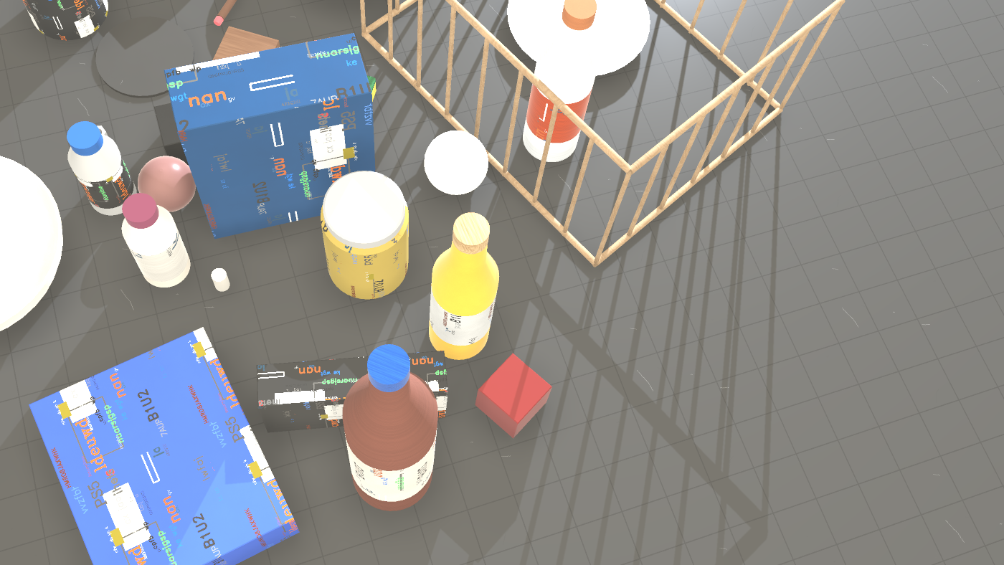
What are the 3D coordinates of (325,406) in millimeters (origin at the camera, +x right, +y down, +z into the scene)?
(-160, 113, 1011)

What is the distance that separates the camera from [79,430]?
3.259ft

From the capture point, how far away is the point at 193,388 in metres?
1.017

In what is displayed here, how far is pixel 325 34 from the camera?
4.110 feet

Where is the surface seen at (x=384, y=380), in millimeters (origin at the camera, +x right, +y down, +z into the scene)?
(-82, 68, 780)

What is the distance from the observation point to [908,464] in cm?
110.4

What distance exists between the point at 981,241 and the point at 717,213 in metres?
0.291

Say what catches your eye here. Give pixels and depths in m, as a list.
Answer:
- bottle (99, 168): 1.065 m
- coaster (142, 55): 1.218 m

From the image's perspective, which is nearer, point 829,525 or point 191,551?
point 191,551

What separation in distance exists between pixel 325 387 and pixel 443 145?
28.5cm

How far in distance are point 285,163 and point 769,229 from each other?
51.6 cm

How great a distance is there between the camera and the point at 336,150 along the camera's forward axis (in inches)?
41.46

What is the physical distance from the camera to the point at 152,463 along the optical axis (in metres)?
0.987

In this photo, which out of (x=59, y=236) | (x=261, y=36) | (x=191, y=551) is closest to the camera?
(x=191, y=551)

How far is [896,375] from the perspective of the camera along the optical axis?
3.744 ft

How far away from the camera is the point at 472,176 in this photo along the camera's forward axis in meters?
1.139

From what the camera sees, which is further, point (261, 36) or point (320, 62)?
point (261, 36)

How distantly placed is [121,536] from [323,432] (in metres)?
0.204
